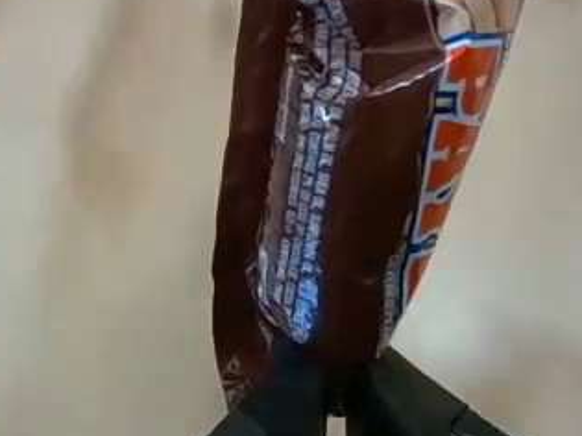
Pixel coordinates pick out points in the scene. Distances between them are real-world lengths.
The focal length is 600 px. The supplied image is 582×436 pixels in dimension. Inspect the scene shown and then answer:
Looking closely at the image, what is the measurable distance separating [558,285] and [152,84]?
0.168 metres

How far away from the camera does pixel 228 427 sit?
69 millimetres

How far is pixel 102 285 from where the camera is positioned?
219 millimetres

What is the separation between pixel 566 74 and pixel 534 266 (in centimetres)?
7.4

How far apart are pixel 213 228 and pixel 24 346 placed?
0.269ft

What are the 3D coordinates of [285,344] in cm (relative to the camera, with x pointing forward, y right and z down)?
(9.2, -0.1, 2.0)

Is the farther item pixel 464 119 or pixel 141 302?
pixel 141 302

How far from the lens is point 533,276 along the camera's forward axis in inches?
8.30

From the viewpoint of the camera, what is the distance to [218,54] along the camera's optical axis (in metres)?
0.236

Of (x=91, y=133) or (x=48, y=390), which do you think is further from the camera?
(x=91, y=133)

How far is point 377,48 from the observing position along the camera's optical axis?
0.076m

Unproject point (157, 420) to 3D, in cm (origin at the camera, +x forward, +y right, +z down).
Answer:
(20.7, -4.7, 7.2)

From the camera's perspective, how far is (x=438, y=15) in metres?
0.073

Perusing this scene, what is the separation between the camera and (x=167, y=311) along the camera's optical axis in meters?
0.215

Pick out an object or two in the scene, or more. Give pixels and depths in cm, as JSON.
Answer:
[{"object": "brown candy", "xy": [357, 135], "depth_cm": 7.9}]

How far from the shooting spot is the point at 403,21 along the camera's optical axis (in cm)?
7.4

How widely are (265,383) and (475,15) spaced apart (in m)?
0.055

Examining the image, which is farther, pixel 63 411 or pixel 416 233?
pixel 63 411
